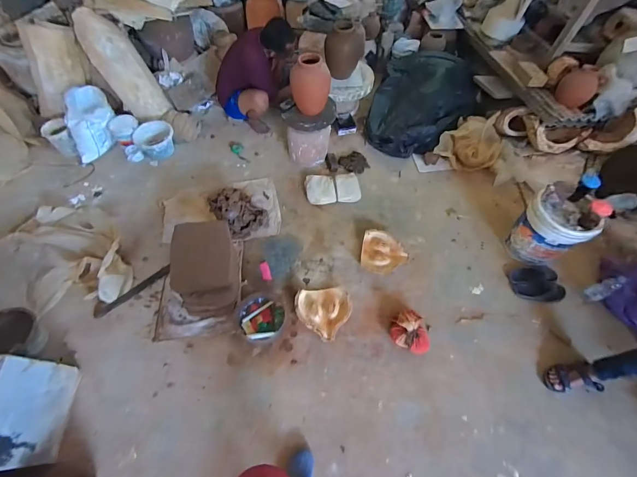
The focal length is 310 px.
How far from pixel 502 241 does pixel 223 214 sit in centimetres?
161.3

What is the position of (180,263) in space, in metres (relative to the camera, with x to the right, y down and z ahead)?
(-0.590, 0.108, 1.310)

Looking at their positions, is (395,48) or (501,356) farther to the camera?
(395,48)

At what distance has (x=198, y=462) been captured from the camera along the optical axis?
1238mm

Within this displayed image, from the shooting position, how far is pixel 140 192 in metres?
1.916

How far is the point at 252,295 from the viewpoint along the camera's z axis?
5.161 ft

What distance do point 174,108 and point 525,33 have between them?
96.97 inches

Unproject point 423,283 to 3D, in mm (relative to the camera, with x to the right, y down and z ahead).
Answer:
(562, 242, 1651)

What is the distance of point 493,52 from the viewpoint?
2.216 meters

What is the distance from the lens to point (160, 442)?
1271 millimetres

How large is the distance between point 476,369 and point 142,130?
7.677 feet

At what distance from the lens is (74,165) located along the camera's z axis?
6.360ft

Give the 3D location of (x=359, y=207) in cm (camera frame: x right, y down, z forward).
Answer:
(25.9, -19.6, 195.2)

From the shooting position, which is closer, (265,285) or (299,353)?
(299,353)

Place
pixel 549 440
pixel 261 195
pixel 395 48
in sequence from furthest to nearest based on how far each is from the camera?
pixel 395 48, pixel 261 195, pixel 549 440

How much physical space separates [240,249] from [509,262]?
149.9 cm

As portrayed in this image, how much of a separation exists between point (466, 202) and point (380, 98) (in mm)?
1031

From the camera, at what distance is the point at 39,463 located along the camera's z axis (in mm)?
1184

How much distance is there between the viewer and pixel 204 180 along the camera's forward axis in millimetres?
1966

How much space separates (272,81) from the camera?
1.994m

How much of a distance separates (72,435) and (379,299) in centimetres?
145.4

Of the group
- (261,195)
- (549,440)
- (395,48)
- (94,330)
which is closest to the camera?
(549,440)
